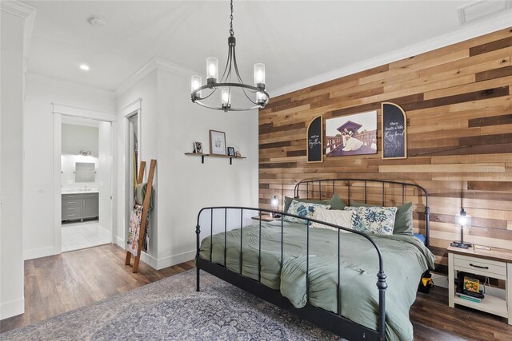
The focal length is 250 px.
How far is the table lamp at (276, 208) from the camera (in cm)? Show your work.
Opposite edges: (273, 195), (276, 218)
Physical size ≈ 40.4 cm
Apparent size = √((276 − 273)² + (218 − 195)²) = 23 px
Distance from the camera = focal length × physical size ÷ apparent size = 250 × 40.4 ÷ 23 = 439.1 cm
